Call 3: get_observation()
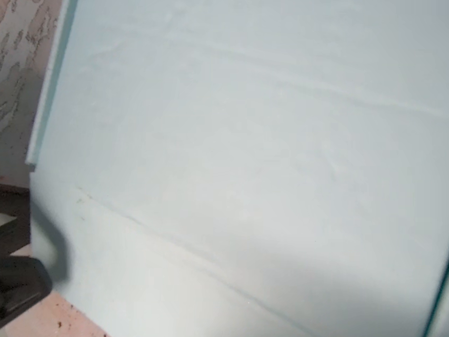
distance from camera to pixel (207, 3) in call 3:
11 centimetres
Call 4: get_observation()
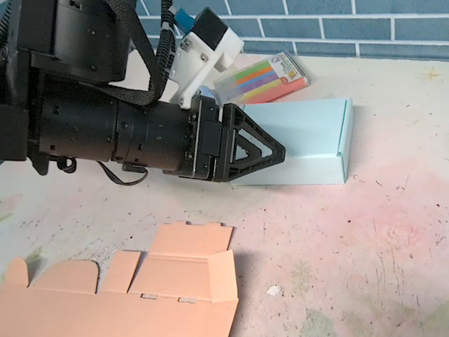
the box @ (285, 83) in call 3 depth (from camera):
9 centimetres
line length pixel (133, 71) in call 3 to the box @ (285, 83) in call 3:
6 centimetres
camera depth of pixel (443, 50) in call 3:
6 centimetres
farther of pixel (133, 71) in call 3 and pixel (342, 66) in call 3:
pixel (133, 71) in call 3
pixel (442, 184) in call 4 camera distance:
35 centimetres
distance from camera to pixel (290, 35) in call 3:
9 centimetres
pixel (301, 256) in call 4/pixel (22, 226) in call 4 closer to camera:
pixel (301, 256) in call 4
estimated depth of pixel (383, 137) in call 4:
43 centimetres
